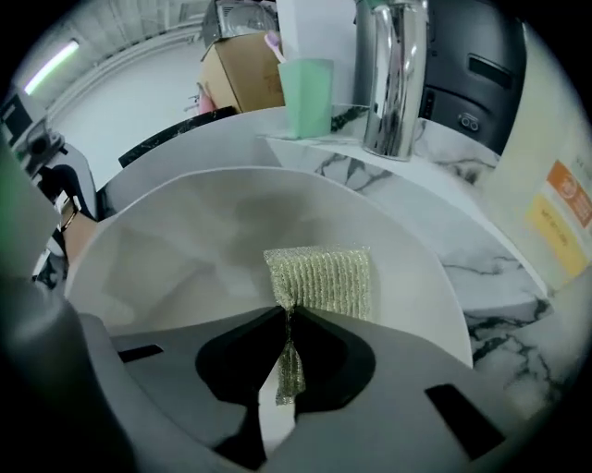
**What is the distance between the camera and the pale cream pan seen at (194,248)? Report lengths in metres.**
0.131 m or so.

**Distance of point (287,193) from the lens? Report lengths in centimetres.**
About 13.1 cm.

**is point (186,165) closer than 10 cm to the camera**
No.

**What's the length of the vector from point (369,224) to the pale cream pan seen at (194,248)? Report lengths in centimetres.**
Approximately 17.2 cm.

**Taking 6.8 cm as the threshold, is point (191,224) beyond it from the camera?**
Yes.

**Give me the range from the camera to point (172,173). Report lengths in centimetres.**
15.7 cm.

